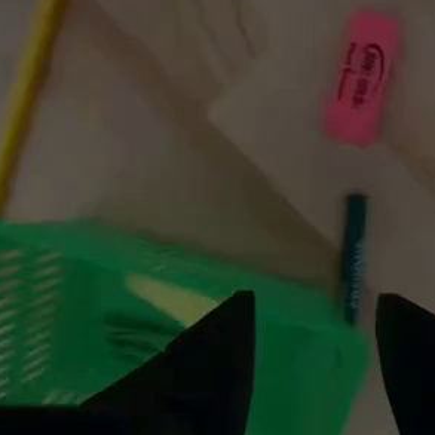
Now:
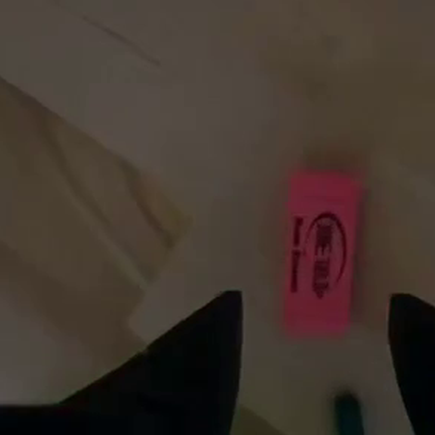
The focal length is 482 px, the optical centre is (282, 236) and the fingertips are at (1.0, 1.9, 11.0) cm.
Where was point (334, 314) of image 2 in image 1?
[364, 127]
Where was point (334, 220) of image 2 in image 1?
[378, 50]
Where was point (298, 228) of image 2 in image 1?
[351, 52]
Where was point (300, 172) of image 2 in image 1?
[360, 13]
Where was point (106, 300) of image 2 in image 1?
[195, 92]
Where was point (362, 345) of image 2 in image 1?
[381, 159]
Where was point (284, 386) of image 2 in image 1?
[313, 180]
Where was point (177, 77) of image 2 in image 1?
out of view
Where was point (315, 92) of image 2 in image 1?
out of view
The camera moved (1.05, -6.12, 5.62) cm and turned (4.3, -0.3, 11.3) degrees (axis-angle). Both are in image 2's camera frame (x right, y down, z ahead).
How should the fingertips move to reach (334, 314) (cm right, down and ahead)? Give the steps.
Same point in image 1: (364, 127)
Lens distortion: small
Without the rotation = (364, 127) rotated by (-4.3, 0.3, -11.3) degrees = (346, 150)
Shift in y = 150 - 314 = -164 px
Pixels from centre = 150 - 236 = -86 px
Depth = (focal length * move down - pixels from centre * move ahead) / shift = (482 * (-6.12) - (-86) * 5.62) / (-164) = (-2949.84 - (-483.32)) / (-164) = -2466.52 / (-164) = 15.0 cm
Right of the camera = (x - centre x) * depth / focal length = (334 - 282) * 15.0 / 482 = 1.6 cm
Down from the camera = (y - centre y) * depth / focal length = (314 - 236) * 15.0 / 482 = 2.4 cm
Offset = (right, down, depth) - fingertips = (1.6, 2.4, 15.0) - (1.0, 1.9, 11.0) = (0.6, 0.5, 4.0) cm
Would closing now pinch that exact spot? no
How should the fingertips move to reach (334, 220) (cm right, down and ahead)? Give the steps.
Same point in image 1: (378, 50)
Lens distortion: small
Without the rotation = (378, 50) rotated by (-4.3, 0.3, -11.3) degrees = (344, 75)
Shift in y = 75 - 220 = -145 px
Pixels from centre = 75 - 236 = -161 px
Depth = (focal length * move down - pixels from centre * move ahead) / shift = (482 * (-6.12) - (-161) * 5.62) / (-145) = (-2949.84 - (-904.82)) / (-145) = -2045.02 / (-145) = 14.1 cm
Right of the camera = (x - centre x) * depth / focal length = (334 - 282) * 14.1 / 482 = 1.5 cm
Down from the camera = (y - centre y) * depth / focal length = (220 - 236) * 14.1 / 482 = -0.5 cm
Offset = (right, down, depth) - fingertips = (1.5, -0.5, 14.1) - (1.0, 1.9, 11.0) = (0.5, -2.4, 3.1) cm
Would closing now pinch that exact spot? no
